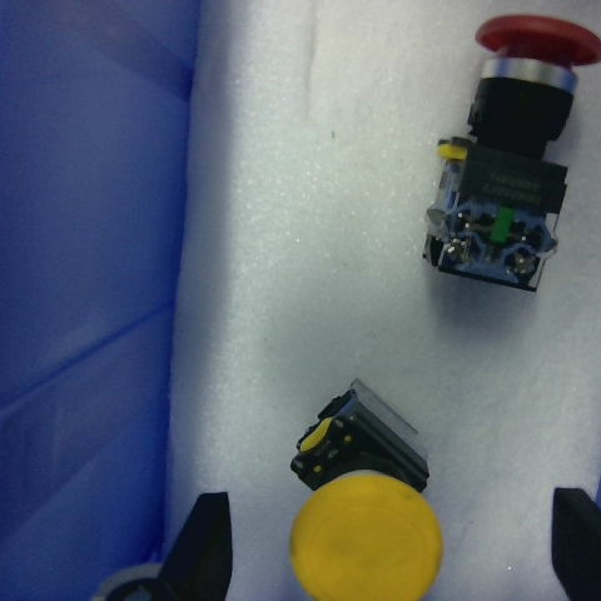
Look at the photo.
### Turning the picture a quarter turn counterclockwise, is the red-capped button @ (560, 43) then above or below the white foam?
Above

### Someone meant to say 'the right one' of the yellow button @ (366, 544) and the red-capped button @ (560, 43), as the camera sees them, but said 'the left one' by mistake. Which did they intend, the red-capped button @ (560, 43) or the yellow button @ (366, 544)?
The red-capped button

